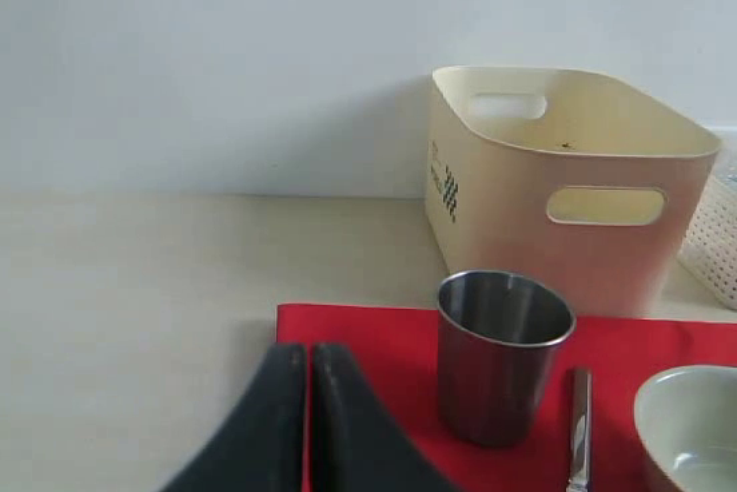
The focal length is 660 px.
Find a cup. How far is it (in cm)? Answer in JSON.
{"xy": [498, 373], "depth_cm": 35.5}
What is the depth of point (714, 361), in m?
0.467
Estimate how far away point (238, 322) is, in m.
0.498
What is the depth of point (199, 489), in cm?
7.1
